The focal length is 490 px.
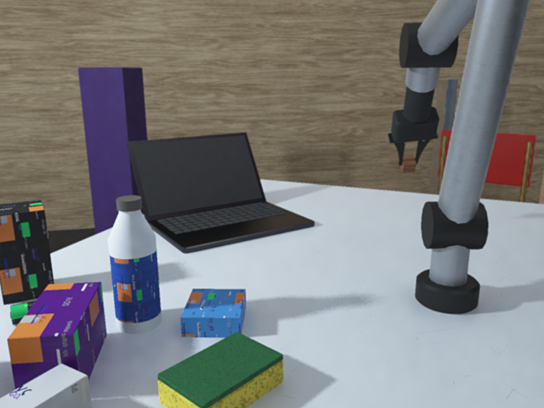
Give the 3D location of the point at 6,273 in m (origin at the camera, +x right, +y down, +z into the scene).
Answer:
(-0.376, 0.099, 0.699)

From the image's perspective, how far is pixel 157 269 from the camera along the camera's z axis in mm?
635

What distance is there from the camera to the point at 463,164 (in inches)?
23.80

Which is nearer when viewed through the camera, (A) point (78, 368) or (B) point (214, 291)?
(A) point (78, 368)

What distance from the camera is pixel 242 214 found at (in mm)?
1101

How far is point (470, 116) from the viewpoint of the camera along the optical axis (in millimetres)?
571

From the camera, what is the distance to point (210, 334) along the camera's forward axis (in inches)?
24.26

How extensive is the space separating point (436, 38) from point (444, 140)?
73.81 inches

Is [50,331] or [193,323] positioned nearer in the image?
[50,331]

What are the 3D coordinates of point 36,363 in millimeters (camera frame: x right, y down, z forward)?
(-234, 158, 488)

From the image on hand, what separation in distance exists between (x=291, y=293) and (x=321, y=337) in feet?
0.420

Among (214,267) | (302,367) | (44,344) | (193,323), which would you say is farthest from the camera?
(214,267)

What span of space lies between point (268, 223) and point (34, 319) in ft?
1.908

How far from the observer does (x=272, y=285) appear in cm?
76.7

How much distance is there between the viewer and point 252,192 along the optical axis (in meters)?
1.201

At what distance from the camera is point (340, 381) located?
0.529m

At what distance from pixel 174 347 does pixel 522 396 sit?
38.7 centimetres
